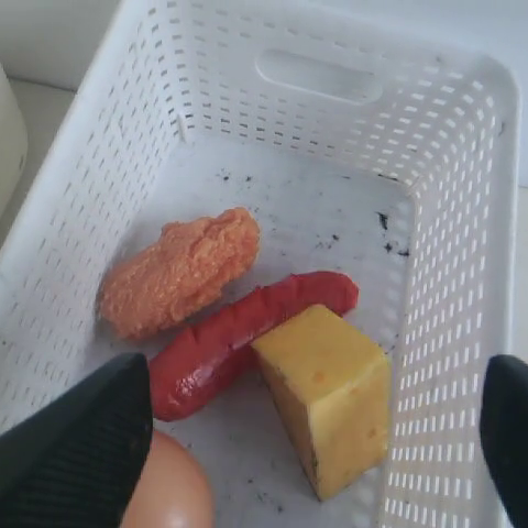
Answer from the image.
In which lateral direction, left or right, does the egg at (168,488) sit relative to the gripper?
Left
How far forward is the egg at (168,488), measured from the fingertips along where the gripper points?
3.3 centimeters
Relative to the TCP, is the sausage at (245,331) off to the right? Answer yes or no.
No
In the wrist-mounted camera's frame, is an up or a down shift needed to point at the egg at (168,488)?
Down
What is the depth gap between the gripper fingertips and the sausage at (245,331), along the approach direction only?
8.3 centimeters
